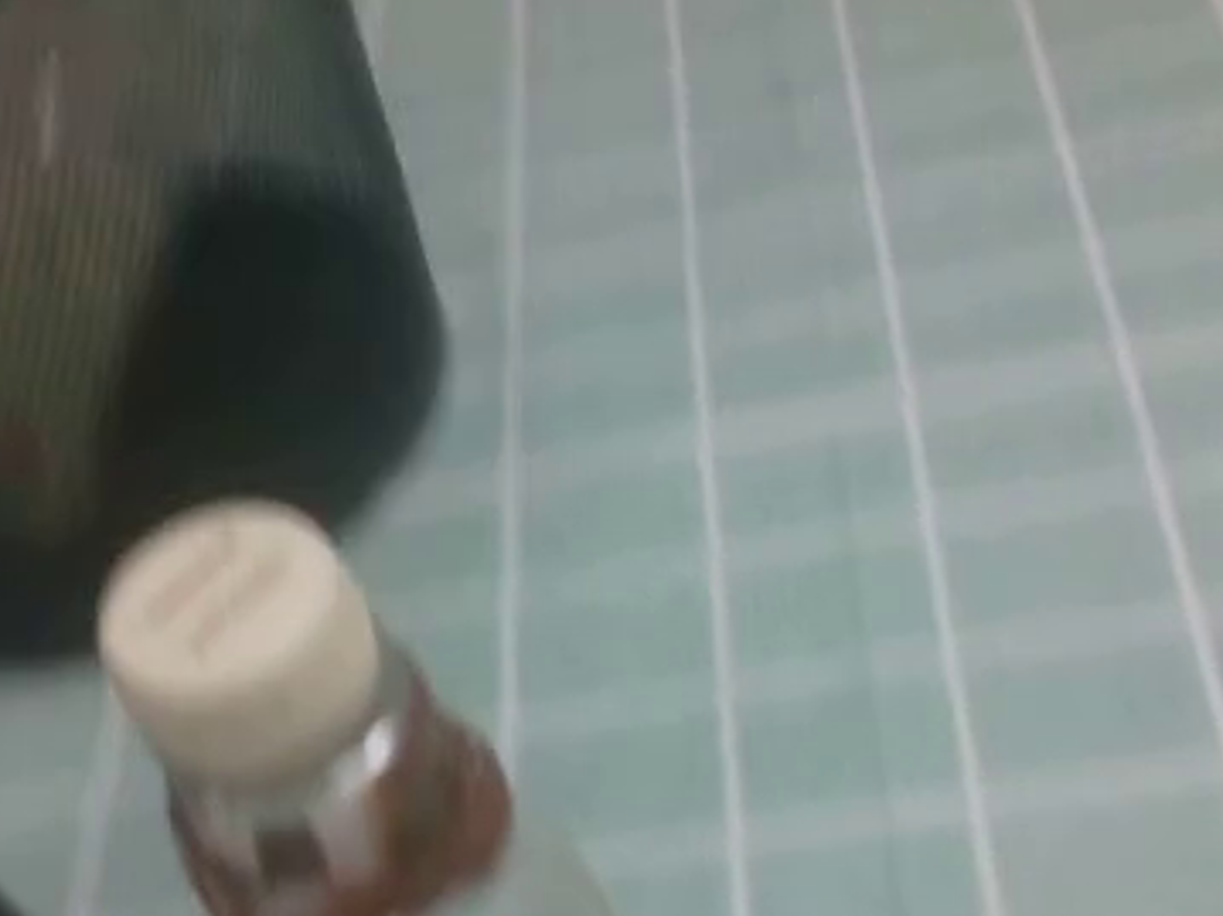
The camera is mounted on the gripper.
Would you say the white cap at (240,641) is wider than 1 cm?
yep
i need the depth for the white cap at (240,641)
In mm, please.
254
